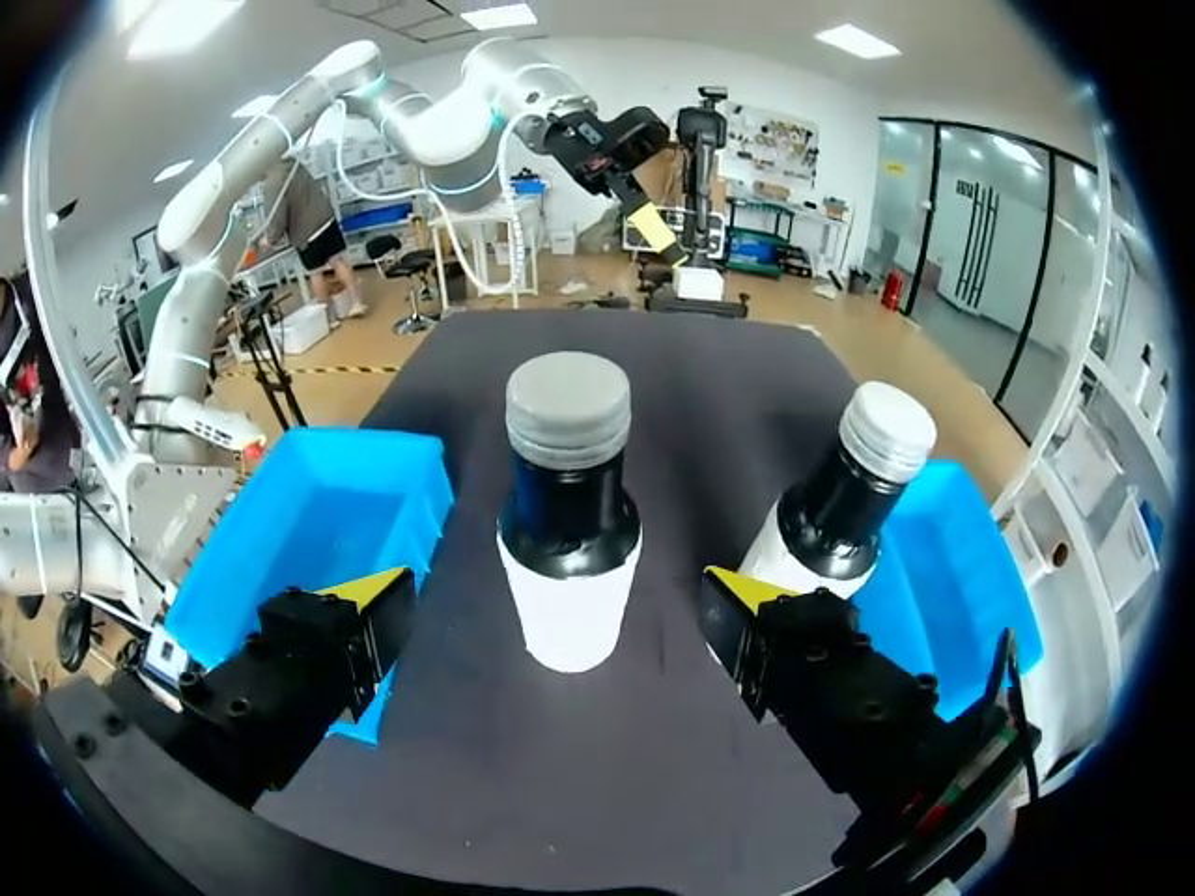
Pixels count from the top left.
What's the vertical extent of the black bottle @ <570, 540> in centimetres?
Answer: 19.5
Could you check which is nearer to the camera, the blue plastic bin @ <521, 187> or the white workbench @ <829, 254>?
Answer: blue plastic bin
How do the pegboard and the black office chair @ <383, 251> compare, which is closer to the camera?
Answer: black office chair
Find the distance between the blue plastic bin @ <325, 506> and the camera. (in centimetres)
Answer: 31.2
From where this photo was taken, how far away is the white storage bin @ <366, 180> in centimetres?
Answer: 318.3
